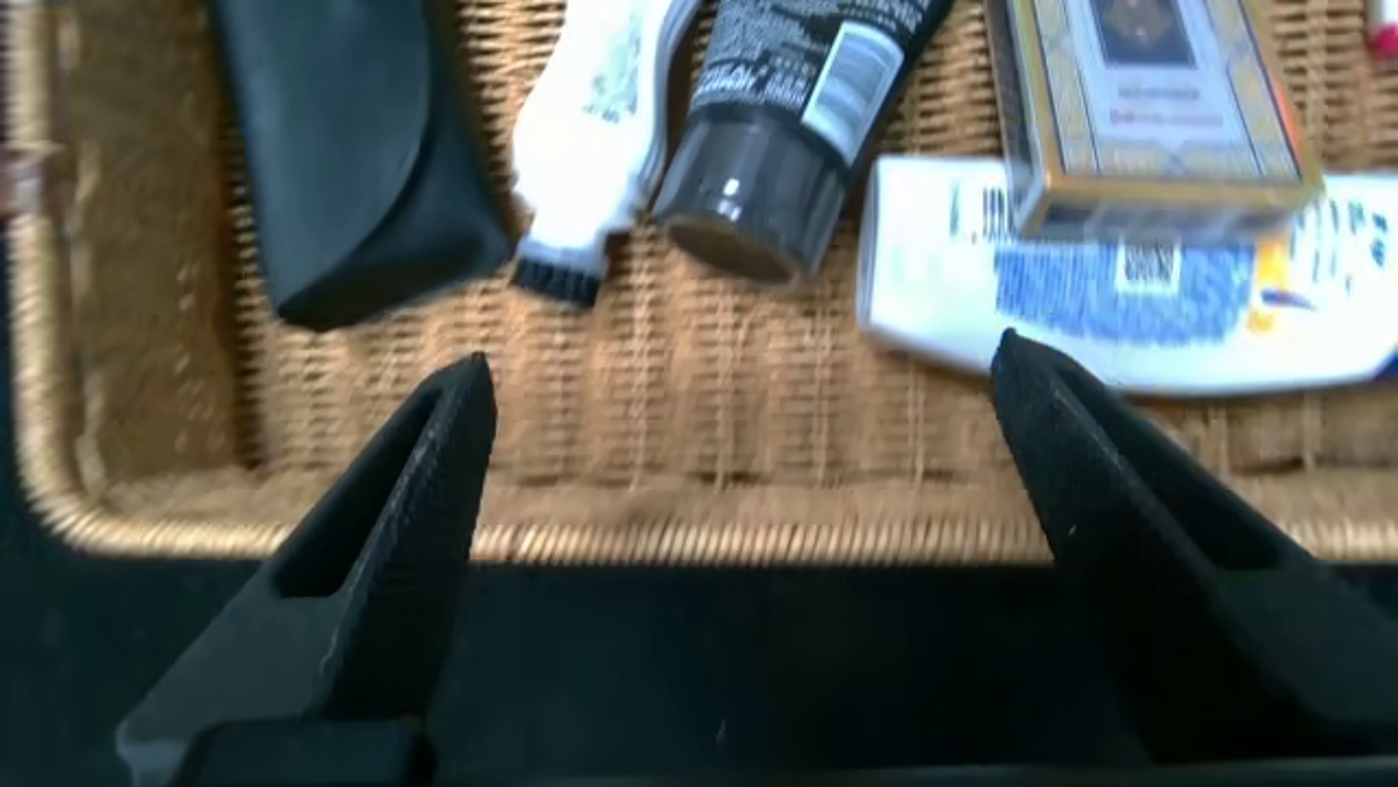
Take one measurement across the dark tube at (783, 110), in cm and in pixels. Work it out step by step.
Physical size ≈ 5.0 cm
Edge pixels: (702, 70), (866, 151)
Size in pixels = √((866 - 702)² + (151 - 70)²) = 183 px
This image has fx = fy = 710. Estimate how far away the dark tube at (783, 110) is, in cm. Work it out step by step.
Depth = focal length × physical size / size in pixels = 710 × 5.0 / 183 = 19.4 cm
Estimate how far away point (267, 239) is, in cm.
20.2
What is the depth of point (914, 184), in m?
0.181
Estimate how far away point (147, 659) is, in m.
0.252
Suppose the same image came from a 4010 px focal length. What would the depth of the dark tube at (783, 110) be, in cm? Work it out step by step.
Depth = focal length × physical size / size in pixels = 4010 × 5.0 / 183 = 109.6 cm
